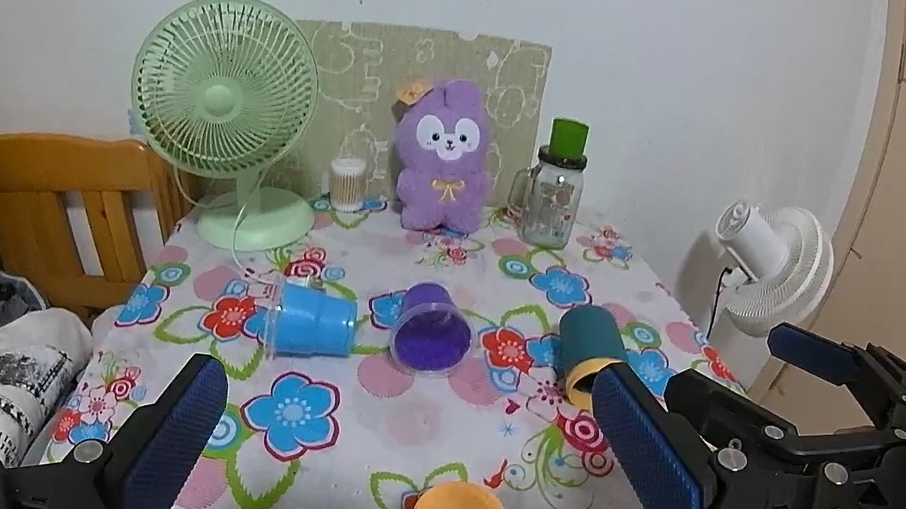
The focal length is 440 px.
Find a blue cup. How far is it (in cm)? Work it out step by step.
Location: (311, 320)
Edge pixels: (259, 318), (355, 321)
Span in the image = √((355 − 259)² + (321 − 318)²) = 96 px
Actual span ≈ 8.8 cm
Depth = focal length × actual span ÷ span in the image = 440 × 8.8 ÷ 96 = 40.3 cm
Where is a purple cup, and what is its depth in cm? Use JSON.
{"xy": [428, 335], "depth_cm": 43.9}
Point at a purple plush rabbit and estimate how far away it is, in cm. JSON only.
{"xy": [442, 157], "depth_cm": 60.6}
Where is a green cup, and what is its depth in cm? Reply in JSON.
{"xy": [569, 139], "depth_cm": 56.4}
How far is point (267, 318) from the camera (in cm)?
37.8
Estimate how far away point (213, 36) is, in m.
0.396
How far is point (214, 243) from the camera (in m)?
0.563
